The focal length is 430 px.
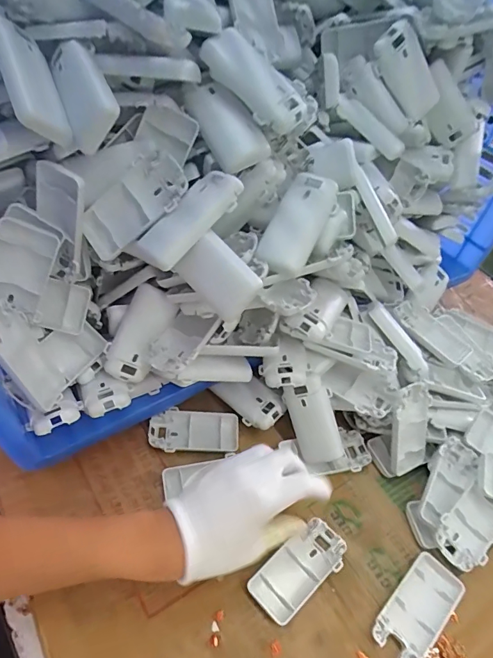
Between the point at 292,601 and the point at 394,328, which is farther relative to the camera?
the point at 394,328

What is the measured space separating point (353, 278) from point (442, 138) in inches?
9.55

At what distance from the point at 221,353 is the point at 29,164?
235 mm

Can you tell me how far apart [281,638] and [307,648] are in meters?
0.02

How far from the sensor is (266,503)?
32.6cm

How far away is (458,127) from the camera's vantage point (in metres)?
0.53

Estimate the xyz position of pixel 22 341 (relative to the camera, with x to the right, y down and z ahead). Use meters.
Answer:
(-0.198, 0.011, 0.367)

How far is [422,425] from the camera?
0.44 meters

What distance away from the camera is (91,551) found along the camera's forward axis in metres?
0.30

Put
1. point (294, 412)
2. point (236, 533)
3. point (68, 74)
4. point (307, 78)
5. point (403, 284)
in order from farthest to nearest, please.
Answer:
point (403, 284)
point (307, 78)
point (294, 412)
point (68, 74)
point (236, 533)

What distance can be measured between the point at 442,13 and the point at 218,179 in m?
0.31

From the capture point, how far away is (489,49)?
0.52 metres

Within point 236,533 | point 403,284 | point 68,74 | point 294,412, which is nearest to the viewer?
point 236,533

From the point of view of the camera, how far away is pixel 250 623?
35.1 centimetres

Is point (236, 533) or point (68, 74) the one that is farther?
point (68, 74)

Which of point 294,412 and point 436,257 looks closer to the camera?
point 294,412

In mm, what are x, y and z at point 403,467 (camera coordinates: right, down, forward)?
(163, 145, 442)

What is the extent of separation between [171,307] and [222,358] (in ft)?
0.23

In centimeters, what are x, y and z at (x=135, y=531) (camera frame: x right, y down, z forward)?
(-8.6, 15.6, 31.3)

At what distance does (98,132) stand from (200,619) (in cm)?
40.5

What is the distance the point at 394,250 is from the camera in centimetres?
55.6

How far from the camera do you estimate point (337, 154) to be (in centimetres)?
41.2

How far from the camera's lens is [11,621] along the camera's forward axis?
0.33 meters
